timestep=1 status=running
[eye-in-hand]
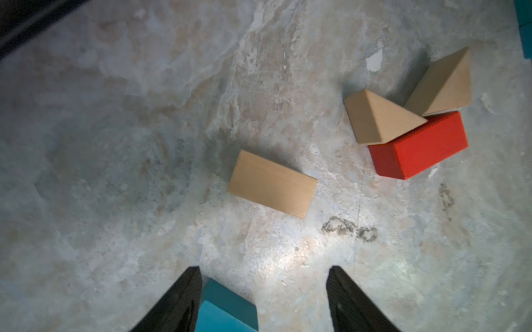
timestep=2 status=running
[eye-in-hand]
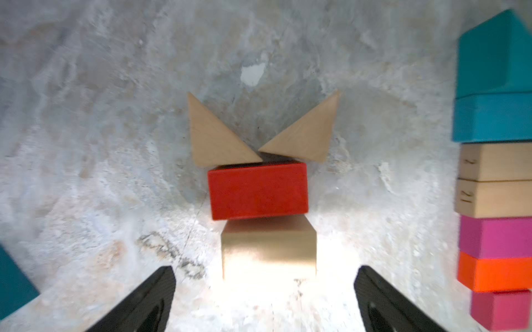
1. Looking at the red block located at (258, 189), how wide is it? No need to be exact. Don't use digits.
Three centimetres
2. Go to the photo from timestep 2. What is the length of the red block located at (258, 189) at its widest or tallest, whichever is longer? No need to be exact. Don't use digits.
Six centimetres
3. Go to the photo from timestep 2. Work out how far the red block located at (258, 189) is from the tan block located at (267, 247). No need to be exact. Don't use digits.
Four centimetres
